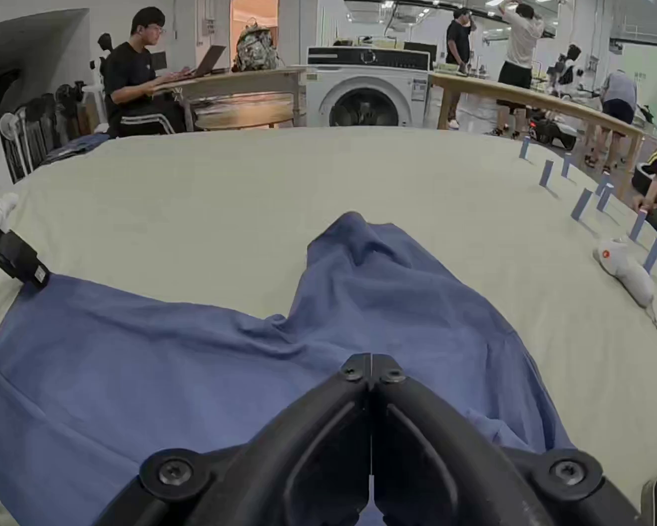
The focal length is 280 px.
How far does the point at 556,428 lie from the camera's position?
0.151m

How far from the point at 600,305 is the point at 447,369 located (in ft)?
0.765

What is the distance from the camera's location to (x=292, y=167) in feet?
1.847

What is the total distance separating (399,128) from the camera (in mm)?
817

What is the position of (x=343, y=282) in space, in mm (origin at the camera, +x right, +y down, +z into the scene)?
(15, 20, 292)

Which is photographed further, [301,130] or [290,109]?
[290,109]

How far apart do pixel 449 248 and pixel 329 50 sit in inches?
47.77

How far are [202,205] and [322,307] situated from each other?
30.9cm

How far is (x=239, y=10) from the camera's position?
4.432m

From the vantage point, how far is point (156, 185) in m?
0.529

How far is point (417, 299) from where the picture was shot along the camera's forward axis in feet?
0.885

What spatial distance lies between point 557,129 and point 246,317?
4.315m

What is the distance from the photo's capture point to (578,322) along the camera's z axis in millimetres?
228

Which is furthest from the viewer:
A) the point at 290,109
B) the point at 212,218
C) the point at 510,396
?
the point at 290,109

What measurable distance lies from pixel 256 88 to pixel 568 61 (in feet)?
13.119

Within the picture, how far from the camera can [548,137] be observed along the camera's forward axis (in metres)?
2.774

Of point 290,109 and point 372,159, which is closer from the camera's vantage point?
point 372,159

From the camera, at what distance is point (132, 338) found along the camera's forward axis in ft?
0.820

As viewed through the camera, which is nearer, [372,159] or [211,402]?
[211,402]

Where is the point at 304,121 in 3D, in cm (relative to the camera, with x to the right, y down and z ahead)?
(-16.2, -82.3, 153.4)

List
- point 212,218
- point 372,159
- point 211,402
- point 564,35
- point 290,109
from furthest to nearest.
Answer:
1. point 564,35
2. point 290,109
3. point 372,159
4. point 212,218
5. point 211,402

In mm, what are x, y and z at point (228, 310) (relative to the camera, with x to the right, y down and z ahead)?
(-102, 50, 279)

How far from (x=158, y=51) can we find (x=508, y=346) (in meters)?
7.029
